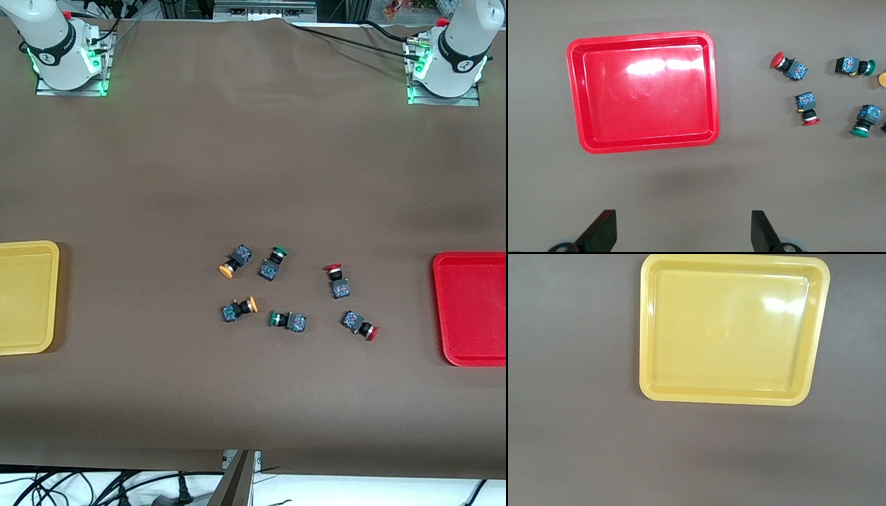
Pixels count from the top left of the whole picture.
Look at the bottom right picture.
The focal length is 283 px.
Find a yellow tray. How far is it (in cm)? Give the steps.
Location: (732, 330)
Opposite edges: (640, 325), (819, 333)
Apparent size = sqrt((819 - 640)^2 + (333 - 325)^2) = 179 px
True size: about 33.7 cm
Depth = focal length * true size / apparent size = 283 * 33.7 / 179 = 53.3 cm
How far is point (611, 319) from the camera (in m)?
0.542
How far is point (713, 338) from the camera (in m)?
0.549
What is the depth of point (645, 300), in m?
0.507
